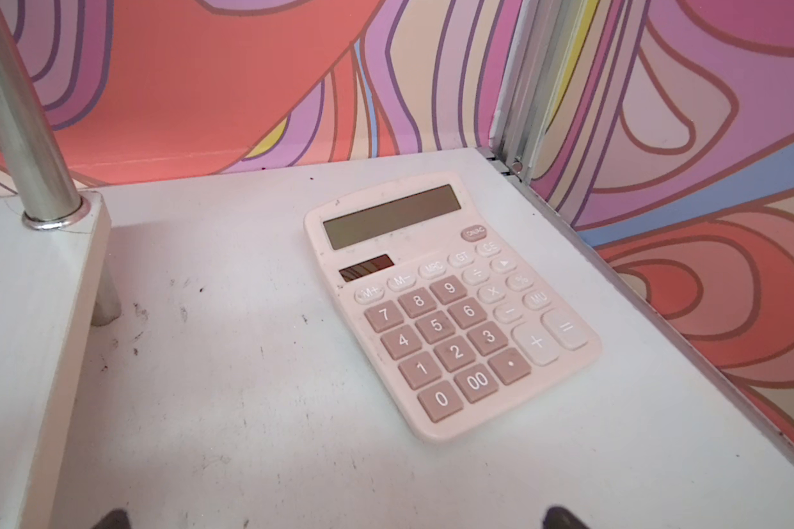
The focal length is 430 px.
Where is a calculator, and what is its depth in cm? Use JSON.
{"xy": [471, 338], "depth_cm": 23.4}
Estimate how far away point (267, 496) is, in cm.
18.8
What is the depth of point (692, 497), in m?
0.190
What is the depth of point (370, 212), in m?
0.280
